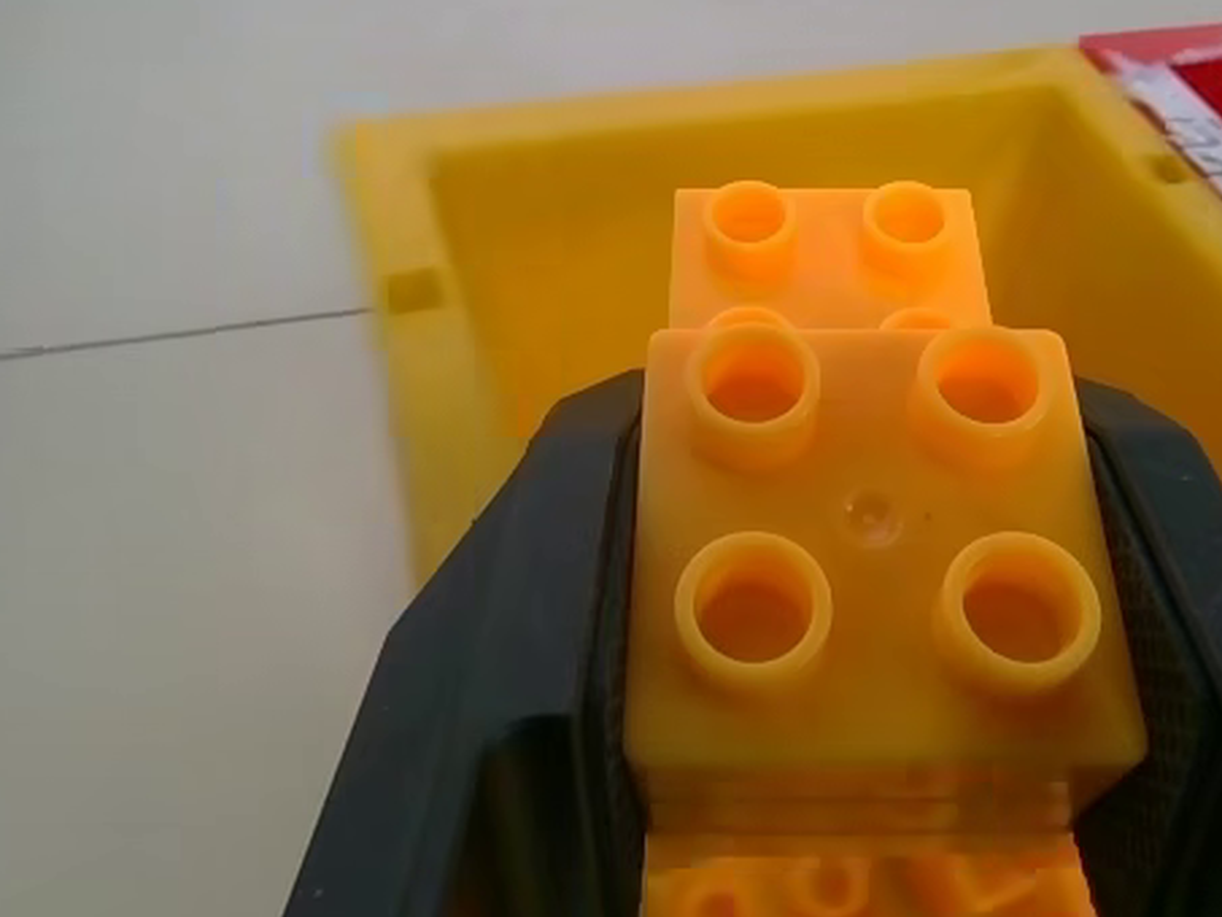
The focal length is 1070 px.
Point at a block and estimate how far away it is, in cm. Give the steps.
Location: (878, 565)
Edge pixels: (883, 825), (895, 331)
Size in pixels = √((895 − 883)² + (825 − 331)²) = 494 px
Physical size ≈ 3.6 cm
Distance = focal length × physical size ÷ size in pixels = 1070 × 3.6 ÷ 494 = 7.8 cm
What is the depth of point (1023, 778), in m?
0.068
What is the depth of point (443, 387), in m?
0.101
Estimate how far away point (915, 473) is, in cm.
7.7
